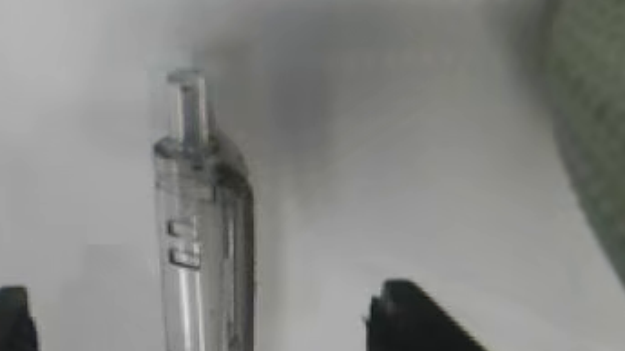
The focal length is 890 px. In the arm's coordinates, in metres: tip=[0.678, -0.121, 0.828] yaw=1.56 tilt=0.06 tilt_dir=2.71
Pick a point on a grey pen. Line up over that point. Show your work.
Grey pen: at (201, 180)
Where the gripper would land: (194, 238)
Error right in the picture ~ 0.002 m
Error up in the picture ~ 0.010 m
Picture right, in the arm's axes = (cos(yaw), sin(yaw)) = (cos(1.56), sin(1.56)) = (0.011, 1.000)
Picture up, in the arm's axes = (-sin(yaw), cos(yaw)) = (-1.000, 0.011)
Move = error right * picture right + error up * picture up = 0.002 * (0.011, 1.000) + 0.010 * (-1.000, 0.011) = (-0.010, 0.002) m
Target = tip + move = (0.678, -0.121) + (-0.010, 0.002) = (0.668, -0.119) m
Length of the move = sqrt((-0.010)**2 + 0.002**2) = 0.010 m
Lined up to begin with (within 0.02 m)? 0.010 < 0.02, so yes
